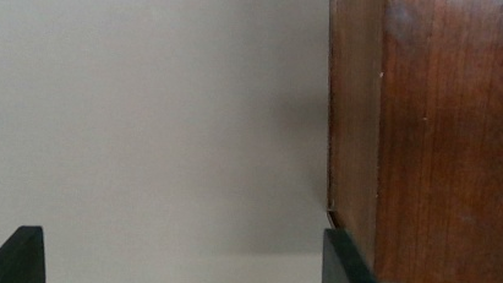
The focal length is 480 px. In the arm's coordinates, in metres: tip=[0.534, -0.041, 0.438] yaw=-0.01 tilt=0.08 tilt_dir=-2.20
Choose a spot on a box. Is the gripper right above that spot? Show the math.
Box: pixel (473, 116)
Going straight down, the gripper lands at: (221, 67)
Offset right in the picture ≈ 0.211 m
Offset up in the picture ≈ -0.012 m
Picture right, in the arm's axes = (cos(yaw), sin(yaw)) = (cos(-0.01), sin(-0.01)) = (1.000, -0.010)
Picture up, in the arm's axes = (-sin(yaw), cos(yaw)) = (0.010, 1.000)
Move = offset right × picture right + offset up × picture up = 0.211 × (1.000, -0.010) + (-0.012) × (0.010, 1.000) = (0.211, -0.014) m
Goal = tip + move = (0.534, -0.041) + (0.211, -0.014) = (0.745, -0.055) m
Length of the move = √(0.211² + (-0.014)²) = 0.211 m
Lined up (within 0.02 m)? 0.211 ≥ 0.02, so no
